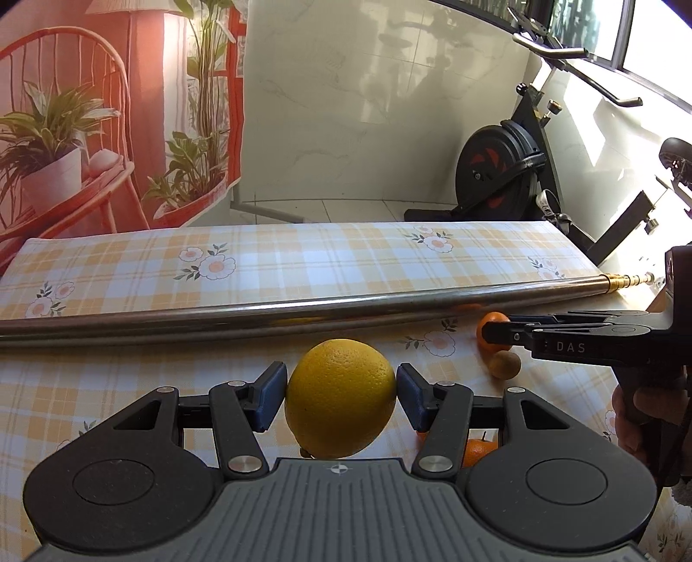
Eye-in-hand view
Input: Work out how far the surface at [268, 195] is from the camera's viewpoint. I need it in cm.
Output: 133.1
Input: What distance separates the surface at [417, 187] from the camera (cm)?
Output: 149.4
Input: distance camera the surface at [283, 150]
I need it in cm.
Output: 121.3
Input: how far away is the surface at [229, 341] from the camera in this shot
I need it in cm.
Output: 25.0
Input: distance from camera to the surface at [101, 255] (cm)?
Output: 30.4
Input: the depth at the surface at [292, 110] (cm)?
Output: 110.7
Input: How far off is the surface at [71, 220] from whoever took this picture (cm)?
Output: 44.8
